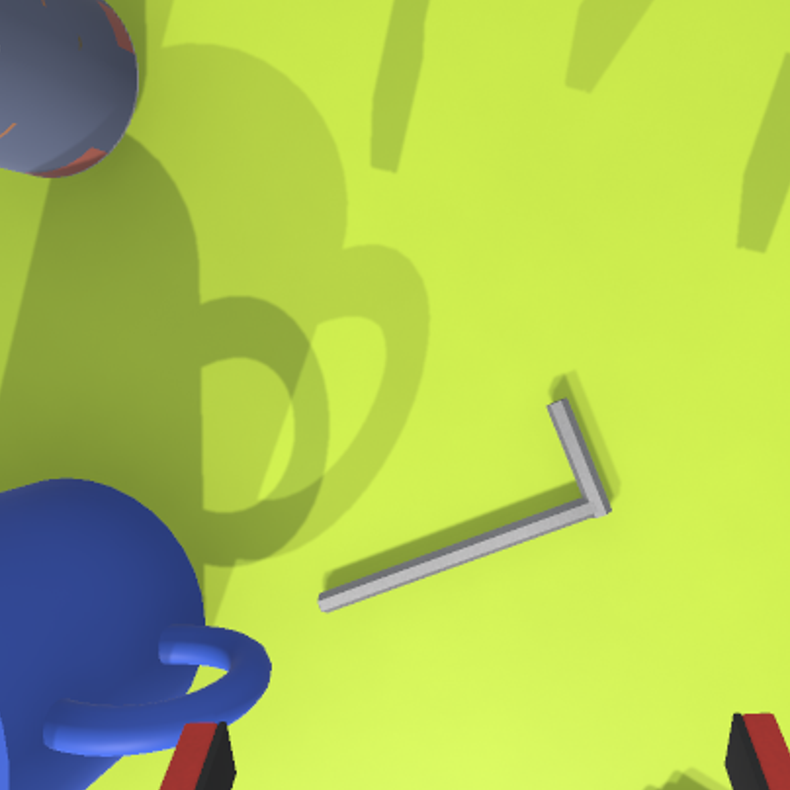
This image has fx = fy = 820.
Q1. what sideways move puts the gripper in line with pixel (525, 691)?
A1. 1.2 centimeters to the right

Q2. what sideways move puts the gripper in line with the hex key?
A2. 0.5 centimeters to the right

Q3. what sideways move puts the gripper in line with the mug?
A3. 9.5 centimeters to the left

Q4. what sideways move puts the gripper in line with pixel (176, 568)?
A4. 8.5 centimeters to the left

